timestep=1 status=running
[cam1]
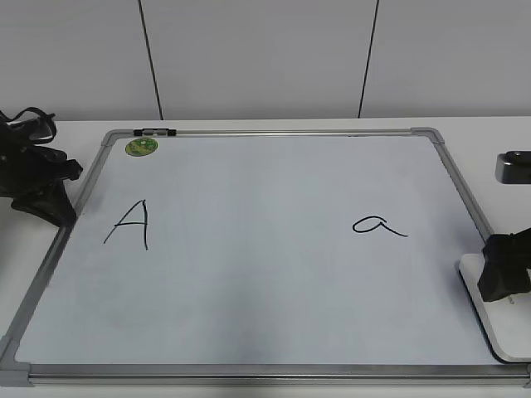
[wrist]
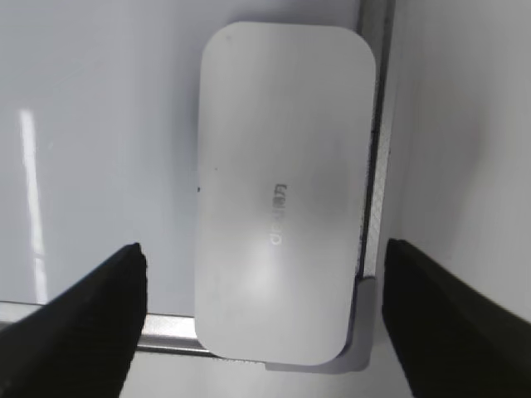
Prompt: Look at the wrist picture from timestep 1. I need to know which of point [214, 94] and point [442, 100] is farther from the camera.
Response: Point [442, 100].

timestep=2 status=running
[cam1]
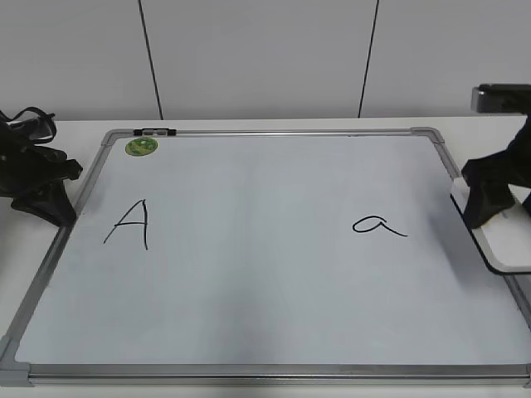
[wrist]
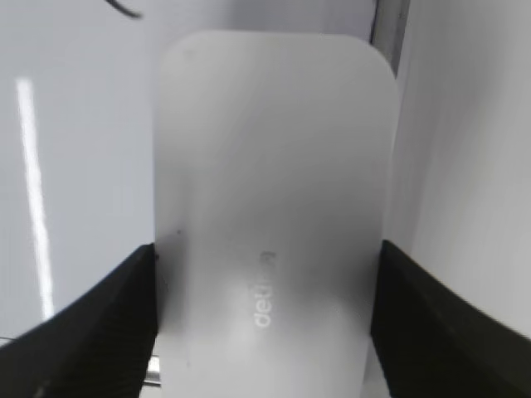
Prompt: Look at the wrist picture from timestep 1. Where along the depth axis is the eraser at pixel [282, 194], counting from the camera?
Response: 15.0cm.

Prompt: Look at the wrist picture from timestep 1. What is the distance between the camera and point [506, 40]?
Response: 17.1cm.

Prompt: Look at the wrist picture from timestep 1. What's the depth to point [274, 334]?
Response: 16.4cm.

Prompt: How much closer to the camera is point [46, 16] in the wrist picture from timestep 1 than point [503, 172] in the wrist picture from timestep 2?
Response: 2.7cm.

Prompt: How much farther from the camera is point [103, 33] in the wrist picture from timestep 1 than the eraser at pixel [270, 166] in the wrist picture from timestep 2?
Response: 7.3cm.

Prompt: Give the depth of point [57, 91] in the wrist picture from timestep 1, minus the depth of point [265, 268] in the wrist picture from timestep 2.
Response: 7.3cm.

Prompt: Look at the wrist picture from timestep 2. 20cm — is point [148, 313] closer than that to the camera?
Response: Yes.

